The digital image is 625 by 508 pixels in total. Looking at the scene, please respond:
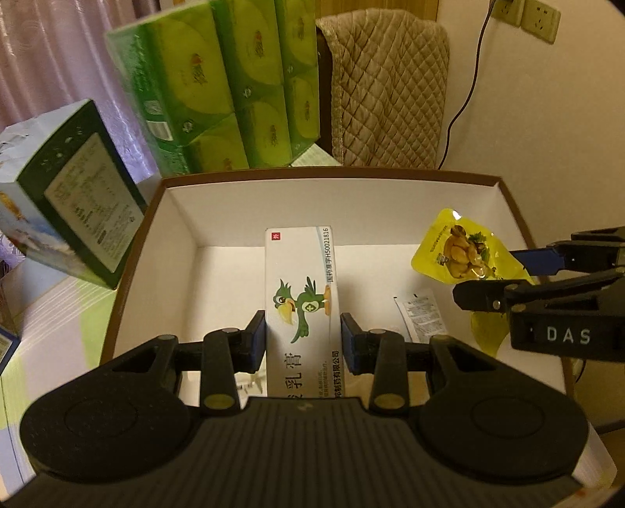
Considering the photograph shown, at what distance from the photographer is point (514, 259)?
0.17 meters

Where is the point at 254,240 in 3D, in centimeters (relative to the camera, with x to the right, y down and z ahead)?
(-5.9, -0.9, 33.4)

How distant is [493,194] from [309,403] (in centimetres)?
28.4

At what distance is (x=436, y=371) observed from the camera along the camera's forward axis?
78 millimetres

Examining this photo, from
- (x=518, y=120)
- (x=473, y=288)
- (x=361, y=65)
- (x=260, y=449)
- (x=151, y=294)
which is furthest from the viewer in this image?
(x=518, y=120)

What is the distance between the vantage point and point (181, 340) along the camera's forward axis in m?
0.28

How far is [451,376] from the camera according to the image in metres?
0.07

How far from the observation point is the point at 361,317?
291mm

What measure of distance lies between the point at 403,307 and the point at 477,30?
0.67 m

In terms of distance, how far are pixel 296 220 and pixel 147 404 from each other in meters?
0.26

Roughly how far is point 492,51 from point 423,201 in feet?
1.82

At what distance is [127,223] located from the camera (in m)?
0.33

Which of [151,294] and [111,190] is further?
[111,190]

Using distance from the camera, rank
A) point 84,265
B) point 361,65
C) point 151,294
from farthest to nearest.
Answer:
point 361,65
point 84,265
point 151,294

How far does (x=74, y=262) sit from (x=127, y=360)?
0.953ft

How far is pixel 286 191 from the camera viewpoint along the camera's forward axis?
0.27m

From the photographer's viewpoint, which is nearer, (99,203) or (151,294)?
(151,294)

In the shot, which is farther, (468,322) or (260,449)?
(468,322)

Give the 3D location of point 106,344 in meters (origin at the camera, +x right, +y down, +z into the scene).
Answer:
(-0.143, 0.069, 0.166)

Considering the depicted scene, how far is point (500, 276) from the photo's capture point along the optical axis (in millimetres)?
165

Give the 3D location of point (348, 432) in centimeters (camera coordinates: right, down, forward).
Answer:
(0.9, 3.8, 5.1)

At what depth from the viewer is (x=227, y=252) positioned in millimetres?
341

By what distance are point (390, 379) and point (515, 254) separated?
0.16 m
